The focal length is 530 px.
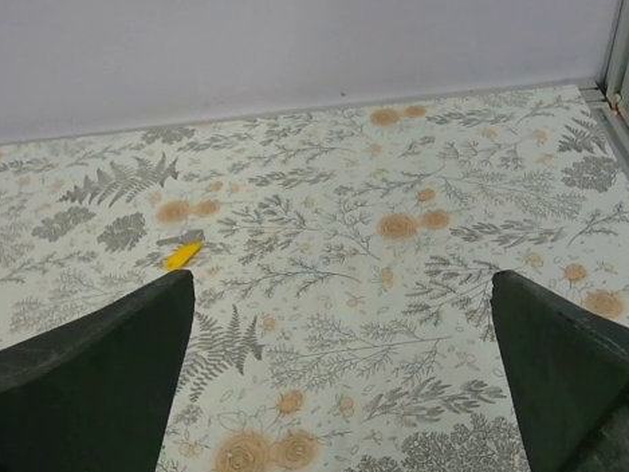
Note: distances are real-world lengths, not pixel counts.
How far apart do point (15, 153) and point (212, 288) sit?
449 millimetres

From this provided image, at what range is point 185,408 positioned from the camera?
0.438 metres

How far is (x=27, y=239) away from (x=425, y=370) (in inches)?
19.08

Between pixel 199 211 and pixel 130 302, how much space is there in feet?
1.649

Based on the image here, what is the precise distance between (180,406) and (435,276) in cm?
24.8

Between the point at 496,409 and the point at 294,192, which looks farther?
the point at 294,192

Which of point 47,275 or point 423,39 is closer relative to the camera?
point 47,275

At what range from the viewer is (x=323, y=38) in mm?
666

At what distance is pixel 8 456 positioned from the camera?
0.072m

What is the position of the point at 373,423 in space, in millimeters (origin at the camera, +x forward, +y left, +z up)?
(400, -45, -142)

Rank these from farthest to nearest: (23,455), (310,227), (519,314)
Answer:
(310,227)
(519,314)
(23,455)

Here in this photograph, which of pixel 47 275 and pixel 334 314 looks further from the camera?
pixel 47 275

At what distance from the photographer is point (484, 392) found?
15.71 inches

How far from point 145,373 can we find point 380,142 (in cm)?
55.3

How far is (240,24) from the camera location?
66.1 cm

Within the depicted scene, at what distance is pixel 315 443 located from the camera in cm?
39.8

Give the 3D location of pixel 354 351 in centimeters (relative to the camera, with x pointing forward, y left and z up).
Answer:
(44.5, -3.4, -9.8)

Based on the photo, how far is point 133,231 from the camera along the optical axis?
0.605 metres

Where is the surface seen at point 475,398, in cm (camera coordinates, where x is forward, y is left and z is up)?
(39.6, -12.3, -12.4)

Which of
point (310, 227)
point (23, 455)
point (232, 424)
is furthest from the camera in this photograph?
point (310, 227)

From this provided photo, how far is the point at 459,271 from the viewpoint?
1.582ft

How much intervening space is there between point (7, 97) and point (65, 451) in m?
0.820

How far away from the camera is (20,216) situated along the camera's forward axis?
662 mm
